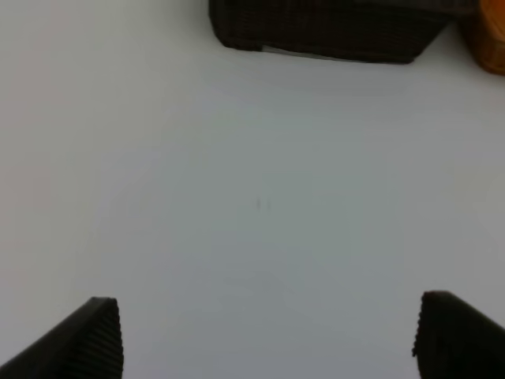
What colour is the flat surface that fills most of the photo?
Pale grey
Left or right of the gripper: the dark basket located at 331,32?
Right.
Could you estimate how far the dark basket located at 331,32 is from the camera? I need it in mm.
About 503 mm.
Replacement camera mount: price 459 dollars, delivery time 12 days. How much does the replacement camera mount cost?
The replacement camera mount costs 459 dollars.
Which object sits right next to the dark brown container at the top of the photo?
An orange object, only partly in view, sits to the right of the dark container.
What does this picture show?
A mostly empty pale surface with a dark brown container and part of an orange object at the top edge, and two dark gripper fingers in the bottom corners.
